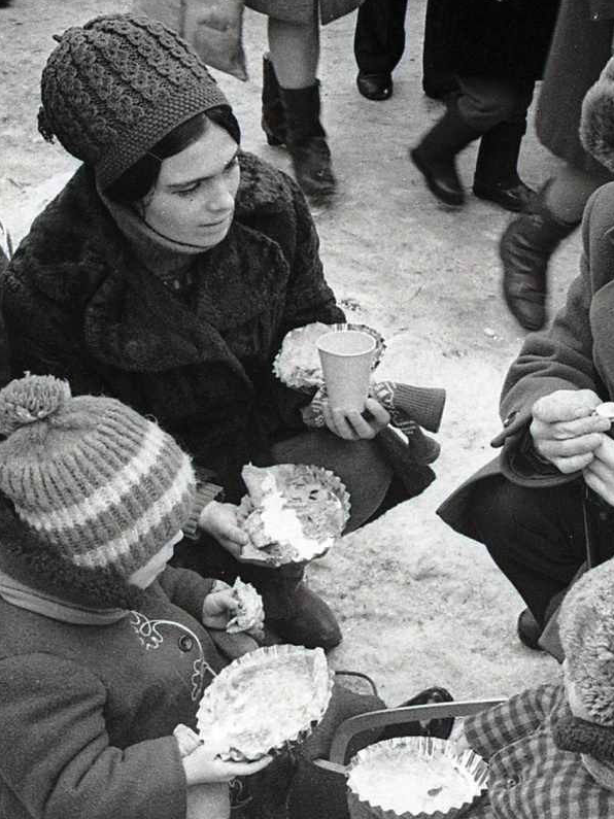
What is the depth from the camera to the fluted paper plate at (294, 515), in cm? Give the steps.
Edge pixels: (239, 515), (350, 515)
Physical size across the line of sight: about 25.4 cm
Size in the image = 350 - 239 = 111 px
Focal length: about 1190 px
Distance = focal length * physical size / size in the image = 1190 * 25.4 / 111 = 272.3 cm
